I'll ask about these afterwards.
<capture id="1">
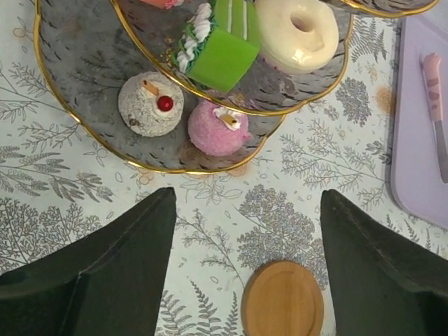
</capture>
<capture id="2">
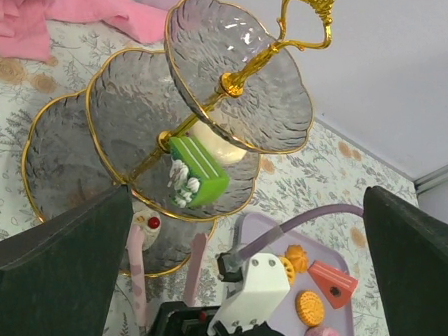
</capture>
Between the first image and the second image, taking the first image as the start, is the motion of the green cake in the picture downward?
yes

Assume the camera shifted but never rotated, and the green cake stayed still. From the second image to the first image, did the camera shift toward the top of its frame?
no

